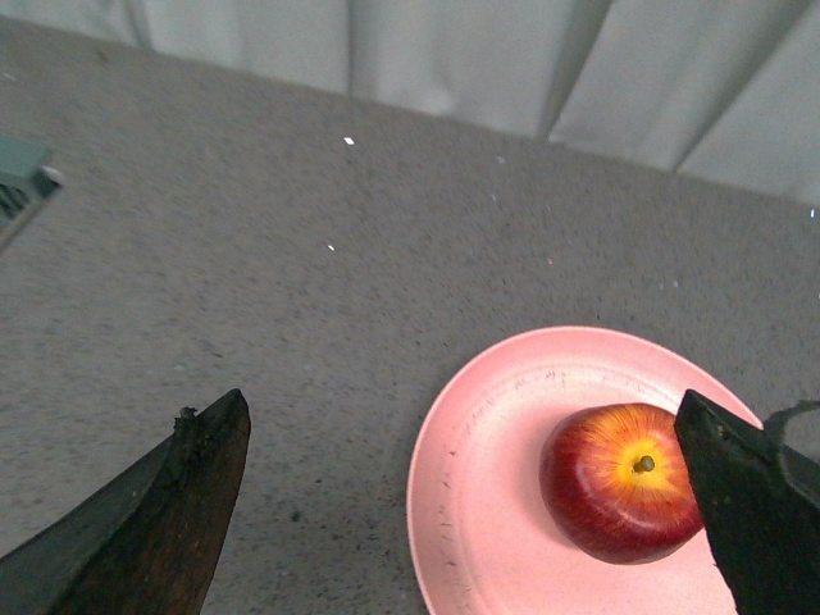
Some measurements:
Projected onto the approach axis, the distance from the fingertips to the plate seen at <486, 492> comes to 4.6 in.
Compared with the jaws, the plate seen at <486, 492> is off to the right.
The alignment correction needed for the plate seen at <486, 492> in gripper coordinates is 1.3 in to the right and 6.3 in down.
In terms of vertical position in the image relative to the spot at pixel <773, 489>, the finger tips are further up.
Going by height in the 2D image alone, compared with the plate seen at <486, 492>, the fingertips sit higher.
